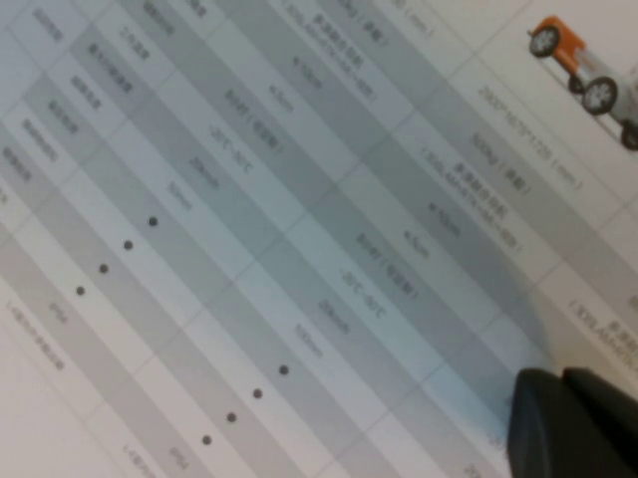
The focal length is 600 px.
1. How far into the scene is point [228, 32], counting from the camera?
5.4 in.
2. how far away is point [83, 404] from point [228, 32]
3.6 in.
3. Give me the range from the camera to point [380, 411].
5.1 in.
